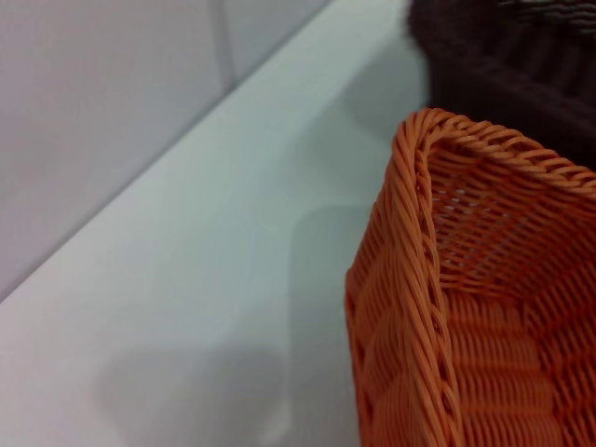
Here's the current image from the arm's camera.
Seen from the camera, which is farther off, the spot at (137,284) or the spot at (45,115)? spot at (137,284)
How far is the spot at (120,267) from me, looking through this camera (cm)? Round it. 41
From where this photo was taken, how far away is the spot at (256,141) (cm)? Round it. 47
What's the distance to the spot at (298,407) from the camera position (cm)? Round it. 36
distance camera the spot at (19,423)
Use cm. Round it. 36
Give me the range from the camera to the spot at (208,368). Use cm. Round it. 38
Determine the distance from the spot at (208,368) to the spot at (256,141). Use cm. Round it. 19
